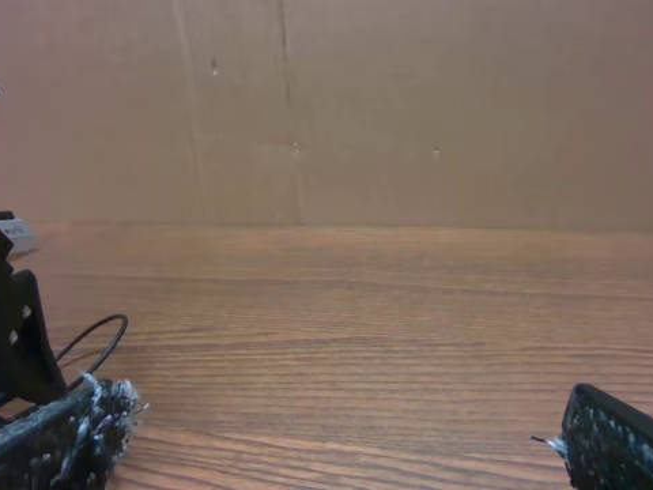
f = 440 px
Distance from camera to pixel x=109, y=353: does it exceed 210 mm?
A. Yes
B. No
A
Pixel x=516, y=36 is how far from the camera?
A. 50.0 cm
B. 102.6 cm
A
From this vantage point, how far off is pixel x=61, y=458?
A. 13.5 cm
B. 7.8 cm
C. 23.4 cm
B
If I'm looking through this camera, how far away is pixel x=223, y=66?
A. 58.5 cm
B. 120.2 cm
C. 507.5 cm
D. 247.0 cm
A
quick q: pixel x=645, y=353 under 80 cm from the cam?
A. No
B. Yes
B
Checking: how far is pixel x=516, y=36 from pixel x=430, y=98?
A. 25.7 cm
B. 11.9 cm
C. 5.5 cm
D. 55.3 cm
B
